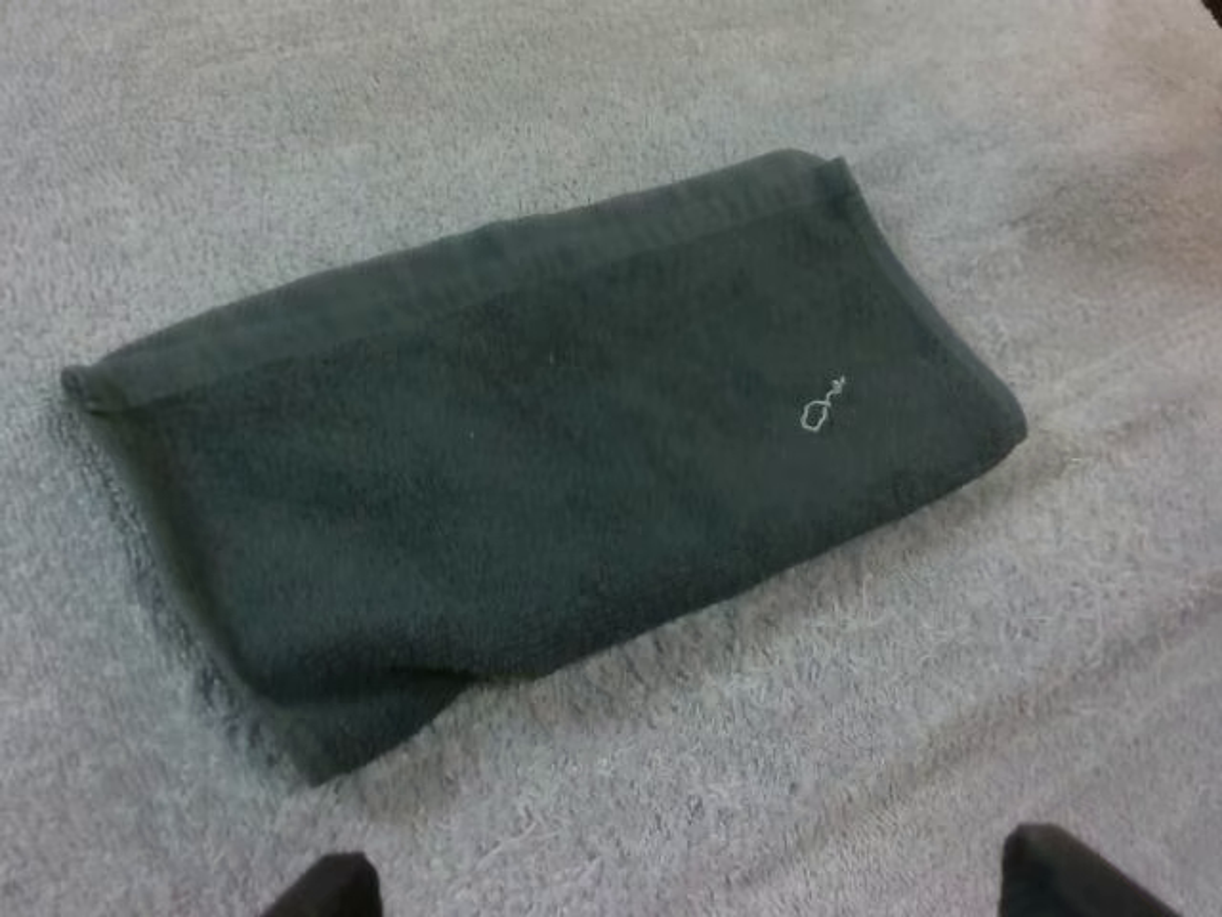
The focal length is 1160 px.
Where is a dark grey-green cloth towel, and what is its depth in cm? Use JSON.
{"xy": [451, 463], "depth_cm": 32.8}
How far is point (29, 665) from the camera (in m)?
0.291
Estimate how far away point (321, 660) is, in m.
0.297
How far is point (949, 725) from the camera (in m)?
0.357
